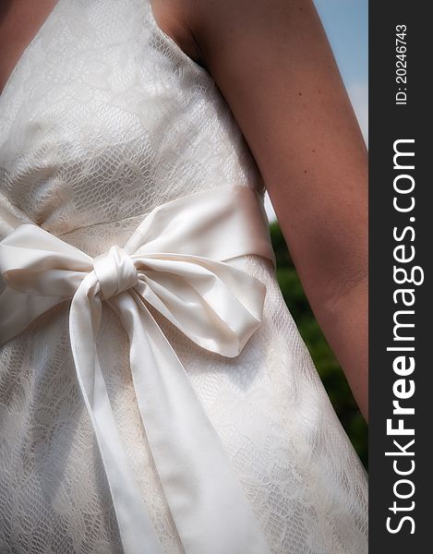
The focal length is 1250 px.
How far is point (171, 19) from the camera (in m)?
1.108
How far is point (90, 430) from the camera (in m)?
1.054
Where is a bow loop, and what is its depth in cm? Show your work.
Location: (203, 299)
Edge pixels: (132, 257), (257, 327)
Size in pixels = √((257 − 132)² + (327 − 257)²) = 143 px
Physical size ≈ 12.3 cm
Distance from the camera = focal length × physical size / size in pixels = 1250 × 12.3 / 143 = 107.5 cm
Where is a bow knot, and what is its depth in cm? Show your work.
Location: (114, 271)
Edge pixels: (114, 246), (116, 294)
Size in pixels = √((116 − 114)² + (294 − 246)²) = 48 px
Physical size ≈ 4.1 cm
Distance from the camera = focal length × physical size / size in pixels = 1250 × 4.1 / 48 = 106.8 cm
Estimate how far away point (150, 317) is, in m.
1.072
